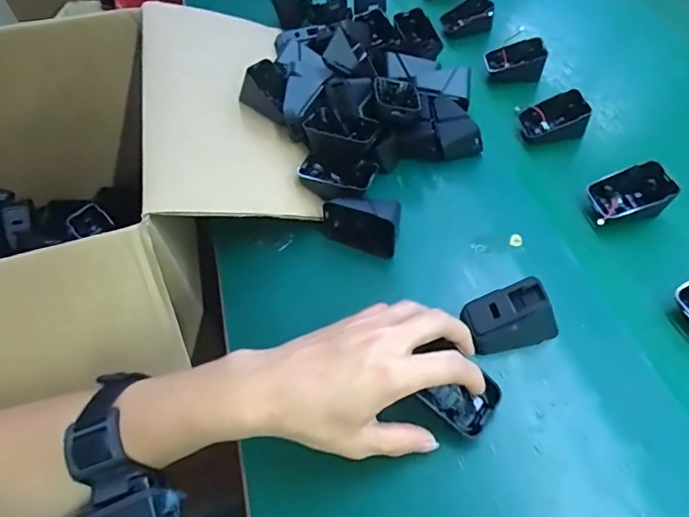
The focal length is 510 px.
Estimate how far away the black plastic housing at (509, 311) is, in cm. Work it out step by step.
Endpoints: (472, 337), (552, 305)
Real size: about 6.5 cm
Size in pixels = sqrt((552 - 472)^2 + (337 - 305)^2) = 86 px
Distance from the camera = focal length * real size / size in pixels = 510 * 6.5 / 86 = 38.5 cm
